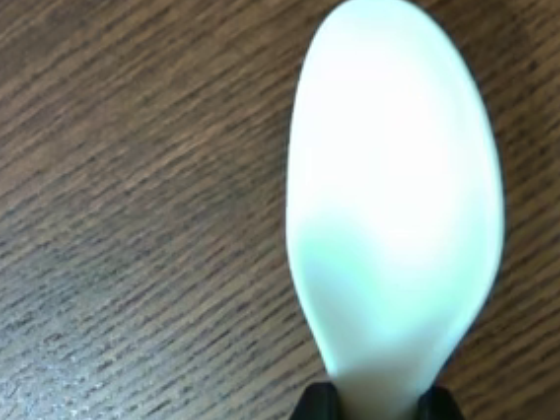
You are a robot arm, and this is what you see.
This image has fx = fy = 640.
point (430, 342)-to-point (178, 50) depth gap: 0.9 inches.
point (478, 152)-to-point (263, 213) depth gap: 0.8 inches.
point (474, 377) z-depth: 3.8 inches.
point (131, 280) camera range: 4.5 inches.
range to point (127, 127): 4.5 inches.
